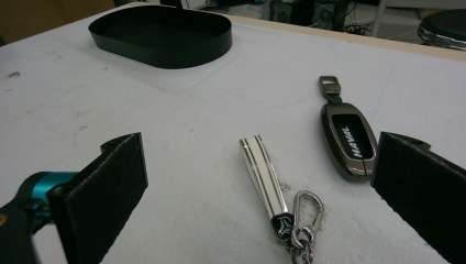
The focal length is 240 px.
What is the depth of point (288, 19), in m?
1.522
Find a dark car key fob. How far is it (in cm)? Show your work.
Pixel: (350, 136)
Edges: (326, 135), (365, 119)
Span in pixels = √((365 − 326)² + (135 − 119)²) = 42 px
Actual span ≈ 3.8 cm
Depth = focal length × actual span / span in pixels = 240 × 3.8 / 42 = 21.7 cm
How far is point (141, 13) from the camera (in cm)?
51.7
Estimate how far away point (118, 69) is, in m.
0.362
